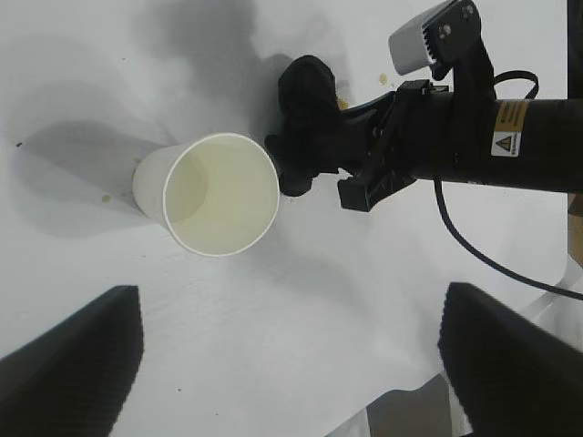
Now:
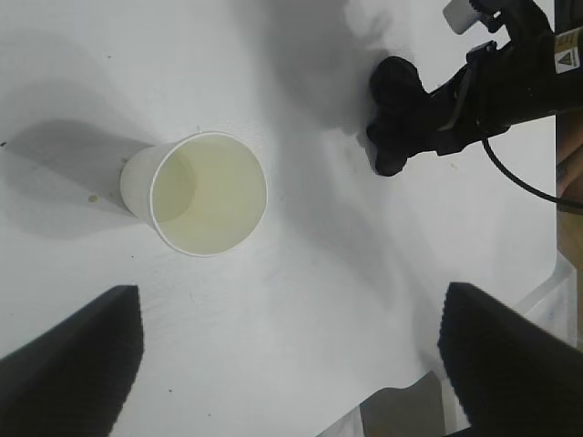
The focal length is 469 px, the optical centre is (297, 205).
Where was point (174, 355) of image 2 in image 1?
[183, 355]
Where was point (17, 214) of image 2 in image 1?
[31, 213]
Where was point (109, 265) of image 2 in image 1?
[121, 264]
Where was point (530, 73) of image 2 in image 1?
moved
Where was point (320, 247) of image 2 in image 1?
[329, 248]
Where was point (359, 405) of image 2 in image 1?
[366, 407]
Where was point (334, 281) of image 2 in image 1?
[343, 283]
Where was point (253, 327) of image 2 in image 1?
[262, 328]
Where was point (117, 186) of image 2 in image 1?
[130, 186]
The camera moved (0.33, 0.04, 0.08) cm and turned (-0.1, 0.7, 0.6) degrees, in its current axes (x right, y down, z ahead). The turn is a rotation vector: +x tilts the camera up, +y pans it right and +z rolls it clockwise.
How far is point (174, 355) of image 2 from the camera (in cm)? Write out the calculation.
In image 1: (183, 355)
Lens distortion: small
With the camera's turn undone = (183, 355) rotated by (0.1, -0.7, -0.6) degrees = (179, 356)
Parallax in x = 179 - 174 = 5 px, too small to triangulate
Depth: about 33.9 cm
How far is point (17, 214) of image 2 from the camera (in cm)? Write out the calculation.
In image 1: (31, 213)
Lens distortion: small
With the camera's turn undone = (31, 213) rotated by (0.1, -0.7, -0.6) degrees = (23, 215)
Parallax in x = 23 - 17 = 6 px, too small to triangulate
Depth: about 26.6 cm
